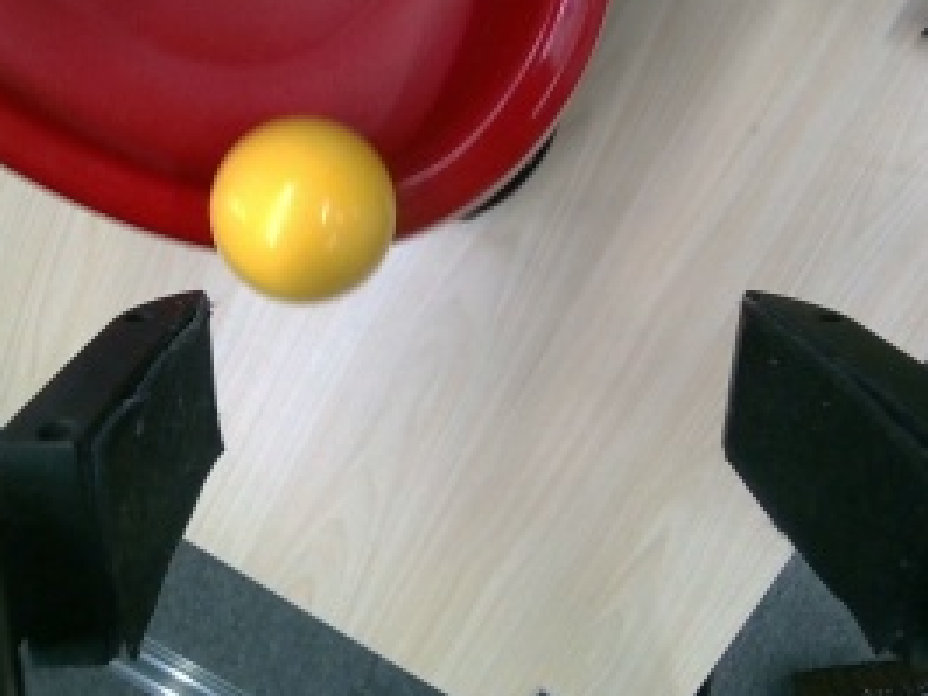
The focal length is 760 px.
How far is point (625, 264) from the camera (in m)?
0.450
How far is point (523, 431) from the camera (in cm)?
47.2
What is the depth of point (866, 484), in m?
0.074
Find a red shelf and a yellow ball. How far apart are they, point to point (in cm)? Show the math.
Red shelf: at (1, 29), depth ~ 13.2 cm
Yellow ball: at (302, 208), depth ~ 11.6 cm
Gap in the image plane ~ 6.4 cm
Depth gap = 13.2 - 11.6 = 1.6 cm
Distance = sqrt(gap in the image plane**2 + depth gap**2) = sqrt(6.4**2 + 1.6**2) = 6.6 cm
